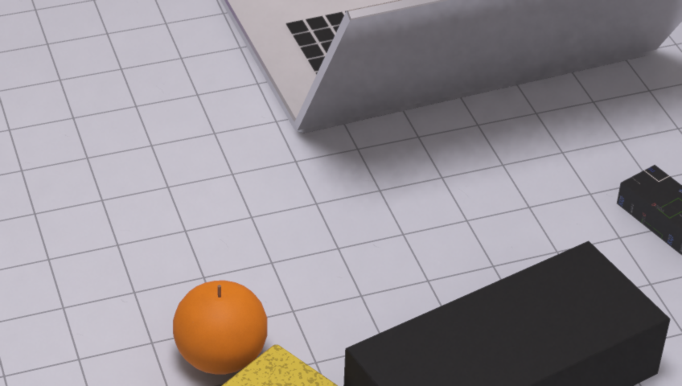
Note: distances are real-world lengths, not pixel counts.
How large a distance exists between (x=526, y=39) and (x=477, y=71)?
5.9 cm

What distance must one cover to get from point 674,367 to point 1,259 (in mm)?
512

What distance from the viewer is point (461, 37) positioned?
51.33 inches

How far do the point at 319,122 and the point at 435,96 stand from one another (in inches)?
4.14

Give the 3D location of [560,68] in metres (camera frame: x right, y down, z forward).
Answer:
(0.191, -0.108, 1.456)

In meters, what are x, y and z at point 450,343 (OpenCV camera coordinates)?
(0.075, 0.103, 1.145)

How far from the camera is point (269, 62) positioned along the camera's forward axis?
57.15 inches

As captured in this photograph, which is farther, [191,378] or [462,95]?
[462,95]

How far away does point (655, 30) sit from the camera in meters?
1.439

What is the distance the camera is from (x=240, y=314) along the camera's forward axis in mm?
1162

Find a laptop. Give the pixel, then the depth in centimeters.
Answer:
[432,48], 130.7 centimeters

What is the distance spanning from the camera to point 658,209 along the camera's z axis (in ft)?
4.284

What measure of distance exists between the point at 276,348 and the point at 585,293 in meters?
0.223

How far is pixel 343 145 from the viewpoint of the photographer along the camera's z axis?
1.390 meters

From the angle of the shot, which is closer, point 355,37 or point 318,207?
point 355,37

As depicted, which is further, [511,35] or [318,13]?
[318,13]

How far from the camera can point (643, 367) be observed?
119.2 cm

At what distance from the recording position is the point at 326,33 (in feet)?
4.868
